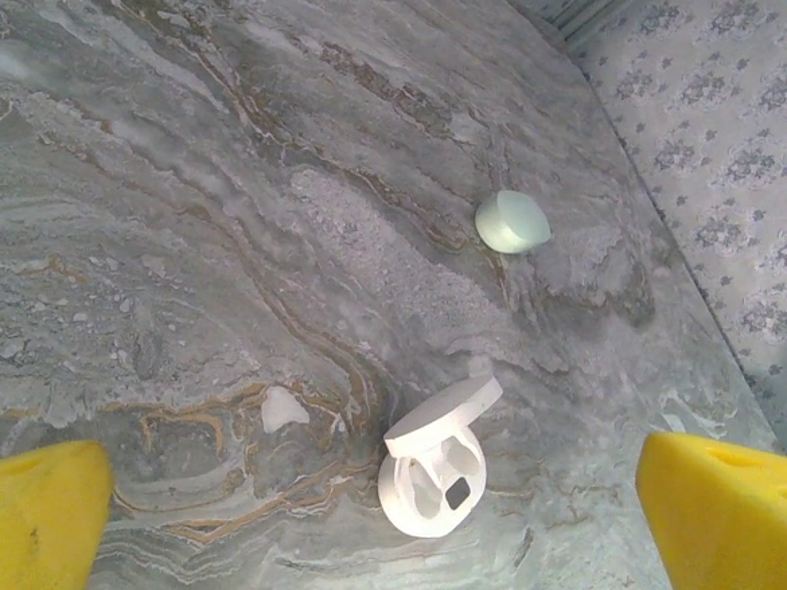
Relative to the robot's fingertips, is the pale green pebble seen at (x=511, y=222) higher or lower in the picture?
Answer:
higher
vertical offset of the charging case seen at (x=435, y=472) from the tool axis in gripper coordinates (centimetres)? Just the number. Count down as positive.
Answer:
10.3
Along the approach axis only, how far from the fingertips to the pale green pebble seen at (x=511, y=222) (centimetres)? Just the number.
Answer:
25.9
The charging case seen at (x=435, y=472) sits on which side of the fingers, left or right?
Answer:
right
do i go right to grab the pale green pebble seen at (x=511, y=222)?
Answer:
yep
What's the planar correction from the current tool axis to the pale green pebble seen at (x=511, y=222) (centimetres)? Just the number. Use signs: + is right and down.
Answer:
[9.4, 5.1]
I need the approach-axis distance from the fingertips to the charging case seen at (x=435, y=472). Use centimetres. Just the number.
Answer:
9.6
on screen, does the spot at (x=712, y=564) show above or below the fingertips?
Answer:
below
